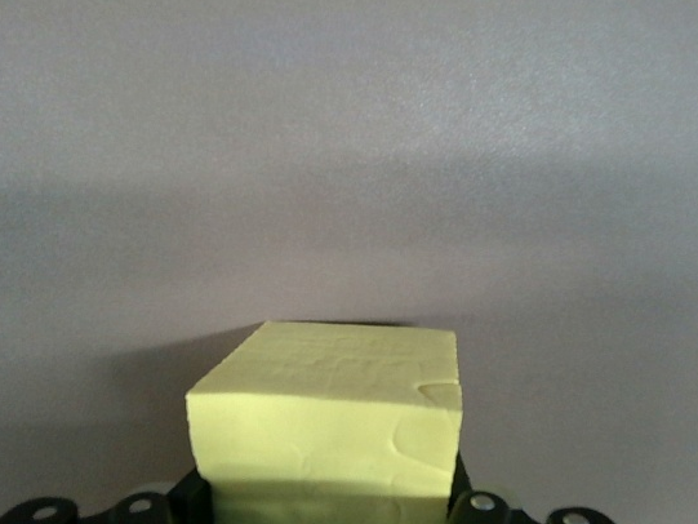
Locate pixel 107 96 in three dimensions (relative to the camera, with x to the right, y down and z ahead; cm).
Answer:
(-7.0, -4.8, 14.8)

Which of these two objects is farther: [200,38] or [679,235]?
[679,235]

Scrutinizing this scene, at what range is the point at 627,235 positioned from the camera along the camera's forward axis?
188 millimetres

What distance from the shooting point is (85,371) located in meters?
0.16

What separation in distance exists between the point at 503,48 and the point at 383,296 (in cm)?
9.3

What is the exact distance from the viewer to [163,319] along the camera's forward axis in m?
0.16

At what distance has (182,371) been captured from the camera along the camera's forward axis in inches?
6.55

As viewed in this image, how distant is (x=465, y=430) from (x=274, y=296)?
0.300ft

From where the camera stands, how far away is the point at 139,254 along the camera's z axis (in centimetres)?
15.8

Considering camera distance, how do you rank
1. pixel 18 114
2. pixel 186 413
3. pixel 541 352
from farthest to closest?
1. pixel 541 352
2. pixel 186 413
3. pixel 18 114

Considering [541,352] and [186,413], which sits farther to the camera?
[541,352]

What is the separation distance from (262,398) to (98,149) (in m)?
0.09

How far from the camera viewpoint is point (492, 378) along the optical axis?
18.8cm

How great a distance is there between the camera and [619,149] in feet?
0.59

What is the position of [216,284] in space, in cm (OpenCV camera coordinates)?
(-4.3, 0.7, 16.3)

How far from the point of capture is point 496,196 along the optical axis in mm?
176

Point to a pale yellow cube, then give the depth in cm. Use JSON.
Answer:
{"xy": [328, 418], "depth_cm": 11.0}

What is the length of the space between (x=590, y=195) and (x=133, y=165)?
157 millimetres
